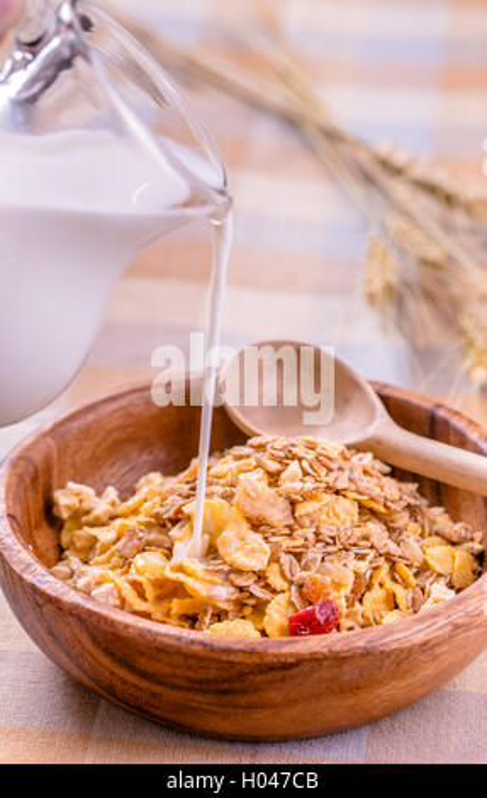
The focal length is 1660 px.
Looking at the dried red fruit piece at x=314, y=620, how wide is it (cm)?
=> 0.8 centimeters
Which is closer to where the photo was taken from, the dried red fruit piece at x=314, y=620 or the spoon bowl at x=301, y=370?
a. the dried red fruit piece
b. the spoon bowl
=> a. the dried red fruit piece
Measure how far the spoon bowl at x=301, y=370 and the dried red fruit piece at x=314, y=620 are from each other.
a. 6.6 centimeters
b. 14.1 centimeters
c. 3.1 centimeters
=> b. 14.1 centimeters
